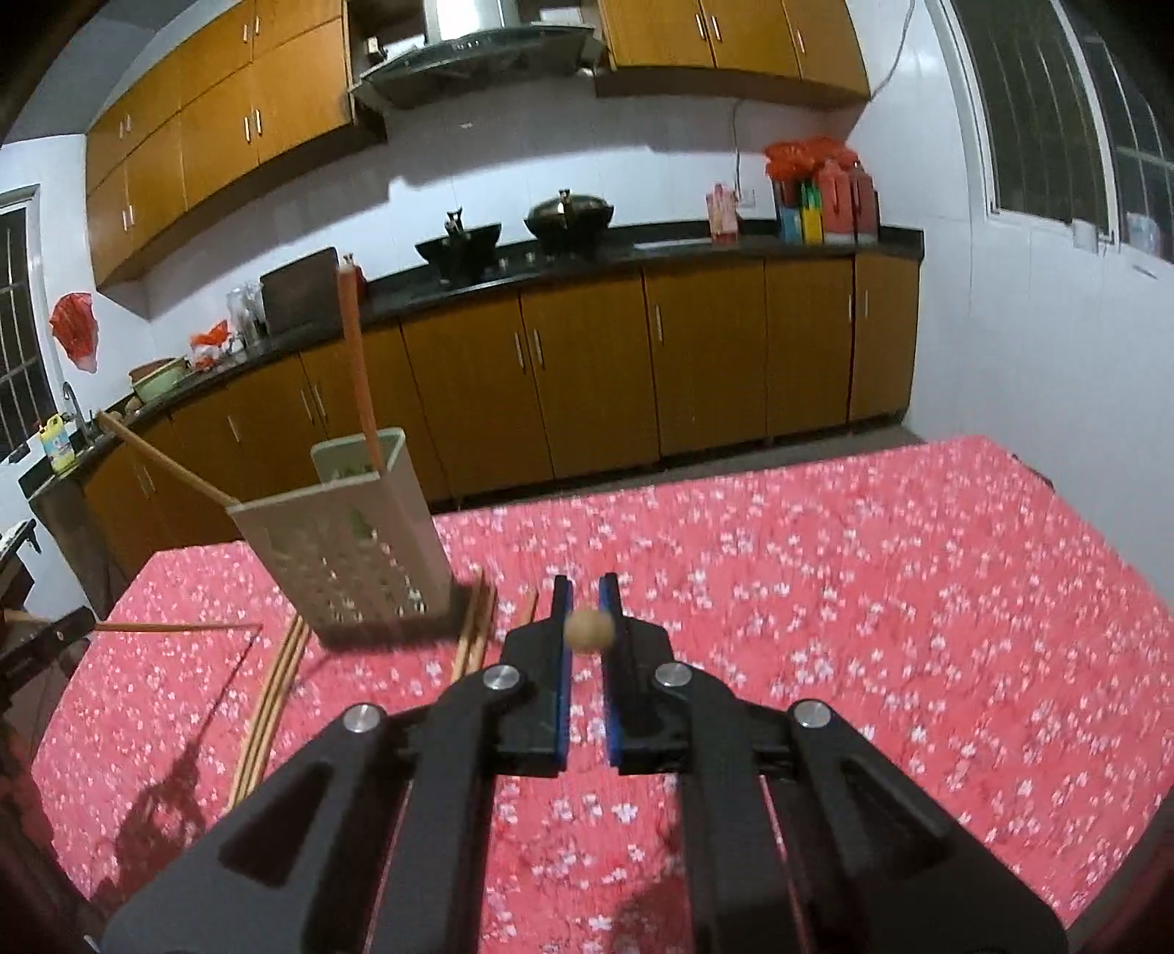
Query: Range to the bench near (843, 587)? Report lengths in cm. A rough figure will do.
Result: 29 centimeters.
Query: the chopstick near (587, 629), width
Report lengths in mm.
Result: 11 millimeters.
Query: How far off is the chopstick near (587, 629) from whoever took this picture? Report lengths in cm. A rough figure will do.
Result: 9 centimeters.
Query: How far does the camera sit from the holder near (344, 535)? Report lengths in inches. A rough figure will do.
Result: 10 inches.
